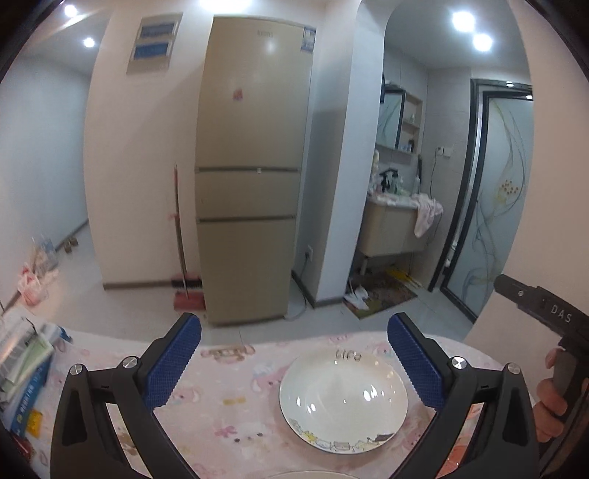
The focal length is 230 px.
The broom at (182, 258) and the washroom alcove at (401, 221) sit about 1536 millimeters from each other.
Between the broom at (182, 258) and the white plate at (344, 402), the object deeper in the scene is the broom.
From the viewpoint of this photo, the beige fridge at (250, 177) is 1007 millimeters away.
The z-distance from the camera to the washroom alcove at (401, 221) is 1534 millimeters.
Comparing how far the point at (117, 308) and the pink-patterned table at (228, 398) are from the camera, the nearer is the pink-patterned table at (228, 398).
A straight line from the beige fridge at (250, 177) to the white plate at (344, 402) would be 958 millimeters long.
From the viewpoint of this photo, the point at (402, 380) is 330 millimeters away.
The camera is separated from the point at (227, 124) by 863 millimeters.
